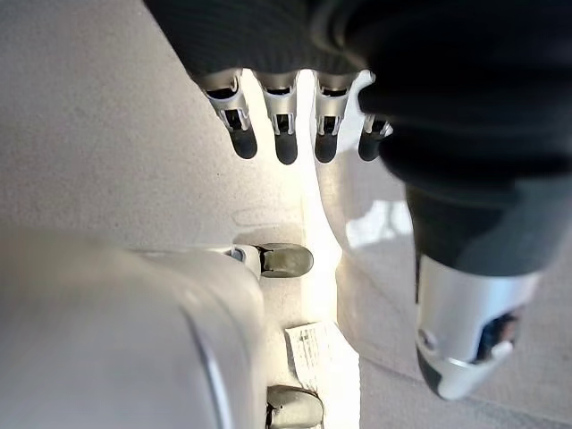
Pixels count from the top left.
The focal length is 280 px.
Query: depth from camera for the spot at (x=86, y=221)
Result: ~60.2 centimetres
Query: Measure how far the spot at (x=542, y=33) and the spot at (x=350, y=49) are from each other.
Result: ~3.5 centimetres
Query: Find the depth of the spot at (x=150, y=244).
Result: ~60.9 centimetres
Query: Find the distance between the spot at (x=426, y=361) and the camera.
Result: ~9.6 centimetres
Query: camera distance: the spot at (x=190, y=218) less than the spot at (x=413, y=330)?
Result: No
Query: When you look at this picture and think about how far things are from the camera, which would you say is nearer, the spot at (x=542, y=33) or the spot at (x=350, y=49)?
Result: The spot at (x=542, y=33)
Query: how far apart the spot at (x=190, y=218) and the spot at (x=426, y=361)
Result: ~59.8 centimetres
